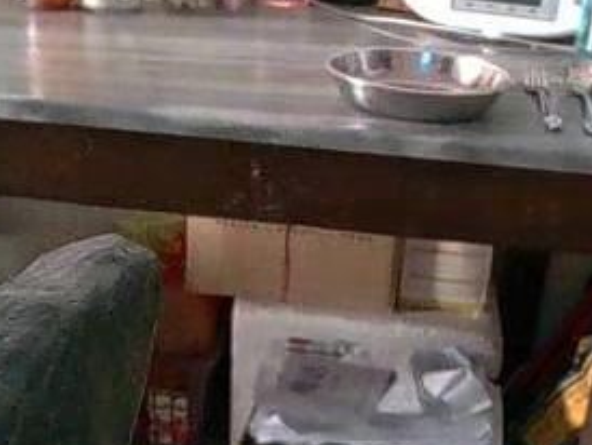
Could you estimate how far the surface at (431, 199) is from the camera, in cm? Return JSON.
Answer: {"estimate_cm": 69.1}
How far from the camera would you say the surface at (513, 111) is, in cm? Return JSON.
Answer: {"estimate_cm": 74.1}
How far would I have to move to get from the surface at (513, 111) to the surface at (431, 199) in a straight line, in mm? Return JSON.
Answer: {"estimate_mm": 122}
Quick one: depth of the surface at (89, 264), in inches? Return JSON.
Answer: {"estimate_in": 3.5}
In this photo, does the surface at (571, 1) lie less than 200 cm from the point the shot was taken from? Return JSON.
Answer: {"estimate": true}
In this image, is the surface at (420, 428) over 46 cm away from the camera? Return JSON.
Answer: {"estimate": true}
